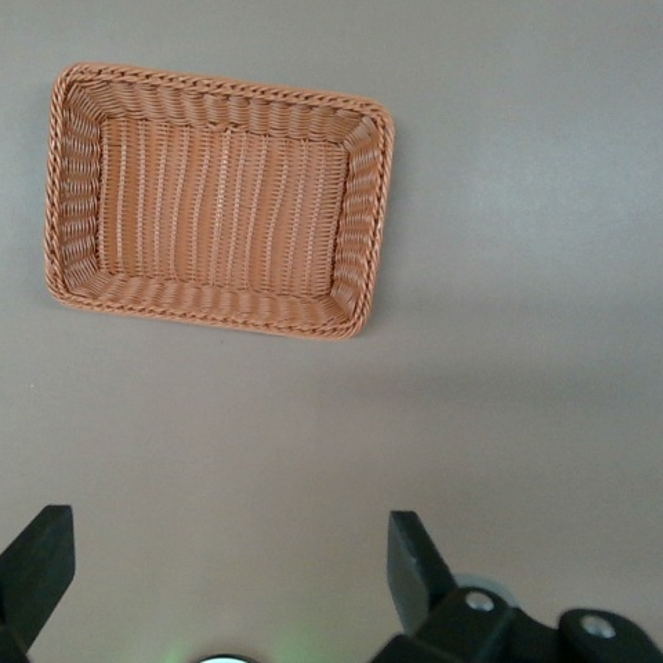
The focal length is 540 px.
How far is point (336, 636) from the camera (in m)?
0.71
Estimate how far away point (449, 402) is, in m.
0.65
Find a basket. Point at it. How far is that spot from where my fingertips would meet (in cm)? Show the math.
Where the fingertips would meet: pixel (231, 539), depth ≈ 16.4 cm
Basket: pixel (213, 200), depth ≈ 60.6 cm
Forward = object depth - fingertip depth = 60.6 - 16.4 = 44.2 cm
Right of the fingertips ≈ -4.9 cm
Down from the fingertips ≈ -21.6 cm
Straight-line distance = sqrt(forward^2 + right^2 + down^2) = sqrt(44.2^2 + (-4.9)^2 + (-21.6)^2) = 49.4 cm
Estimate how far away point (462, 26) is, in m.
0.57
